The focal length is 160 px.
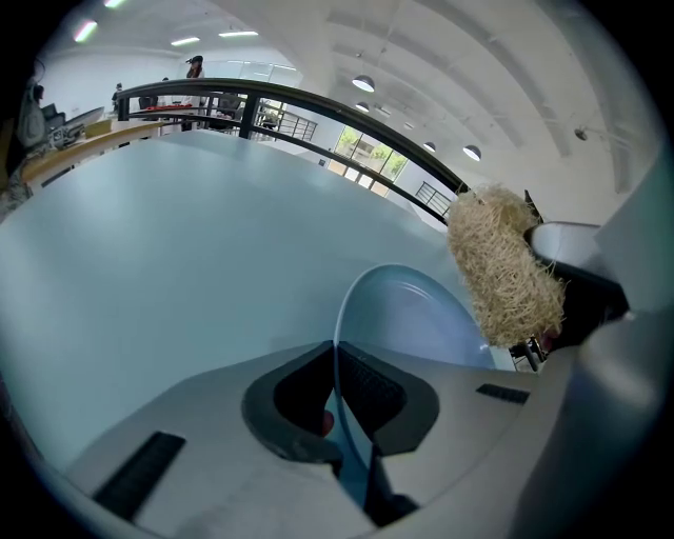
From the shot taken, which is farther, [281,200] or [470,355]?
[281,200]

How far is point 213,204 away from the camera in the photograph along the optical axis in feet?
0.58

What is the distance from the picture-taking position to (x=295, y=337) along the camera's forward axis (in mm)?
117

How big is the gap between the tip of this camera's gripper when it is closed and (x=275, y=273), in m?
0.09

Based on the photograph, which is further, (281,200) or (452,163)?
(452,163)

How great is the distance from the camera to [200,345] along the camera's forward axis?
0.08 metres

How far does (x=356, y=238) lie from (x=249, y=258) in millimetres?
176

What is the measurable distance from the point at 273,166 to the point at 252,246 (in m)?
0.31

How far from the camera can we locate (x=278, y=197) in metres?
0.26

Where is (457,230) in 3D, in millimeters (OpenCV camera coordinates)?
(76, -20, 82)

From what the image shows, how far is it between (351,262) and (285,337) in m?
0.13

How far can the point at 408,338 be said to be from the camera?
16.4cm

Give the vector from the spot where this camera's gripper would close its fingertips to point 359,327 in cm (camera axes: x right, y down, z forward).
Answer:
(1.6, 1.1, 3.9)

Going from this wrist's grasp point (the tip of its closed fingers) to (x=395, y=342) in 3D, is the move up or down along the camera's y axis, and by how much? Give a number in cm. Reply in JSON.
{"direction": "down", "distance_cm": 3.4}

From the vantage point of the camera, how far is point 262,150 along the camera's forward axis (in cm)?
43.5

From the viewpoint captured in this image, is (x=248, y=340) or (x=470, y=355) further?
(x=470, y=355)

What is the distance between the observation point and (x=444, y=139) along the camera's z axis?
4.09 metres

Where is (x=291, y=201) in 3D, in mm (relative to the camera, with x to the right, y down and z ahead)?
(-78, -108, 262)

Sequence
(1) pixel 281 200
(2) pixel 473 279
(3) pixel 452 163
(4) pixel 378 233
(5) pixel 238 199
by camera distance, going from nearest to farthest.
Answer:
1. (2) pixel 473 279
2. (5) pixel 238 199
3. (1) pixel 281 200
4. (4) pixel 378 233
5. (3) pixel 452 163

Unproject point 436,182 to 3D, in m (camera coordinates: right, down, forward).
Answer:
(3.871, -3.074, 5.042)

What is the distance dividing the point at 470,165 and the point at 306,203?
6533 millimetres

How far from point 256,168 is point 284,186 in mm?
99

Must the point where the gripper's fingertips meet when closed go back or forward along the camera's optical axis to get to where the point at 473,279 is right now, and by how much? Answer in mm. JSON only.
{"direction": "back", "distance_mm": 32}

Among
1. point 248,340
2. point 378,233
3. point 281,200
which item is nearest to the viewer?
point 248,340

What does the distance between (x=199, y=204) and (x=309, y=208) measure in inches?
6.75

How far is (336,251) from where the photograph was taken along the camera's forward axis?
218mm

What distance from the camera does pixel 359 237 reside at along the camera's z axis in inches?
10.77
